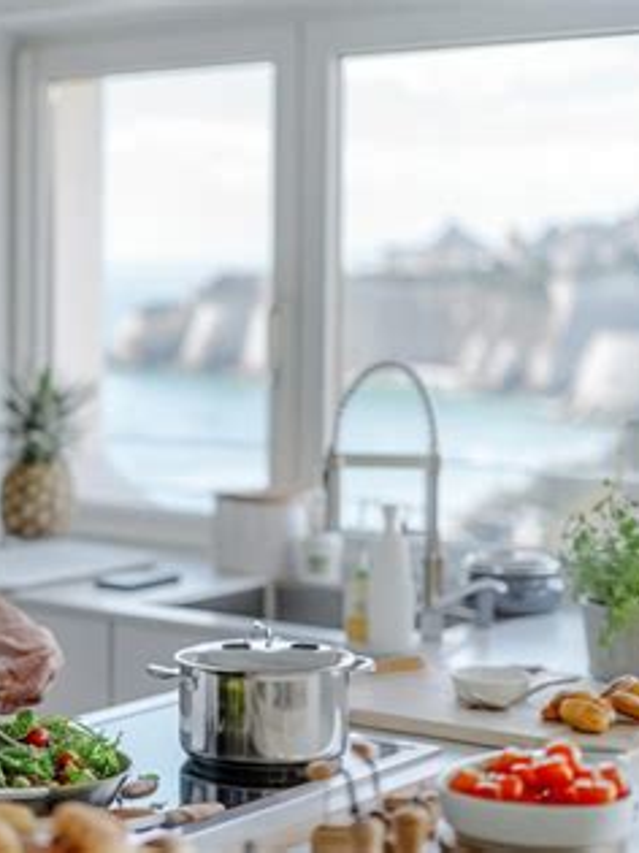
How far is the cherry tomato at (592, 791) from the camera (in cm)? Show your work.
Edges: (566, 791), (617, 791)
Real size ≈ 5.0 cm
Size in pixels = 617 - 566 = 51 px
Focal length ≈ 2040 px
Depth = focal length * real size / size in pixels = 2040 * 5.0 / 51 = 200.0 cm
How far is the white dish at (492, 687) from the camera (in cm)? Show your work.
Edges: (452, 684), (532, 684)
Real size ≈ 11.3 cm
Size in pixels = 532 - 452 = 80 px
Depth = focal length * real size / size in pixels = 2040 * 11.3 / 80 = 288.1 cm
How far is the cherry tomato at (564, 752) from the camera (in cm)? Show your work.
Edges: (543, 748), (583, 764)
Real size ≈ 4.4 cm
Size in pixels = sqrt((583 - 543)^2 + (764 - 748)^2) = 43 px
Depth = focal length * real size / size in pixels = 2040 * 4.4 / 43 = 208.7 cm
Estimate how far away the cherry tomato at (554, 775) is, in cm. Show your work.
Edges: (533, 774), (575, 774)
Real size ≈ 4.2 cm
Size in pixels = 575 - 533 = 42 px
Depth = focal length * real size / size in pixels = 2040 * 4.2 / 42 = 204.0 cm
